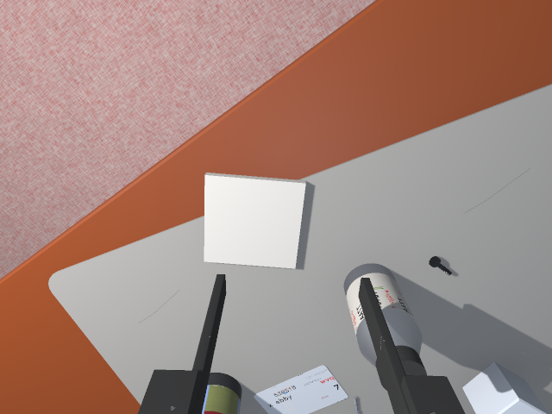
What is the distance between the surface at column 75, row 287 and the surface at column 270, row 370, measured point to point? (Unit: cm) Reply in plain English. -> Between the surface at column 75, row 287 and the surface at column 270, row 370, the distance is 20.4 cm.
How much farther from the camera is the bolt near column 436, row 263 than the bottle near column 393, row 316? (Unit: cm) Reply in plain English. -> Depth-wise, the bolt near column 436, row 263 exceeds the bottle near column 393, row 316 by 5.2 cm.
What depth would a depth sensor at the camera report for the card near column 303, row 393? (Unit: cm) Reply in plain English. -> In camera coordinates, the card near column 303, row 393 has a depth of 39.1 cm.
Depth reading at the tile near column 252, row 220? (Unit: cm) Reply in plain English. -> By my estimate, the tile near column 252, row 220 is 30.4 cm from the camera.
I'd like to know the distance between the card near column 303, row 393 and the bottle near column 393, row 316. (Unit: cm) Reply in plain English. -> A straight line from the card near column 303, row 393 to the bottle near column 393, row 316 would be 18.3 cm long.
